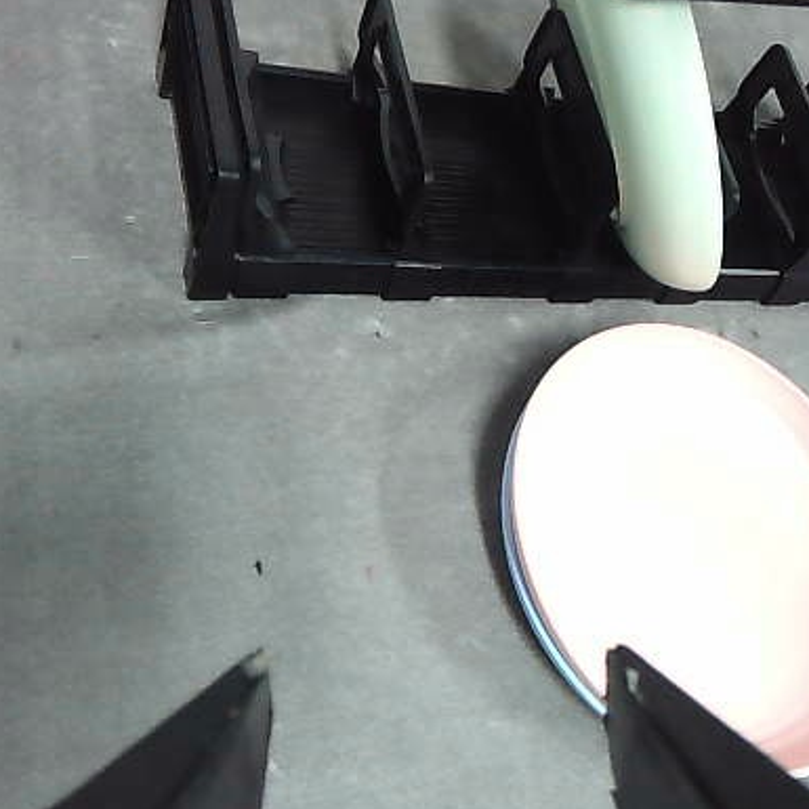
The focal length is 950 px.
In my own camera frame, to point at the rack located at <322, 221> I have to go up.
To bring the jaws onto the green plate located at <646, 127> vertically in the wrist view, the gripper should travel 59mm up.
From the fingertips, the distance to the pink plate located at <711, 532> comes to 342mm.
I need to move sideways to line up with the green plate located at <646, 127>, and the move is 75mm right.
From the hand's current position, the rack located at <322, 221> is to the left.
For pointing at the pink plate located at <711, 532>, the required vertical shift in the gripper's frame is down.
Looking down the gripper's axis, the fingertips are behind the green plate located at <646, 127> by 266mm.
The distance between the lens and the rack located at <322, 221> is 428mm.
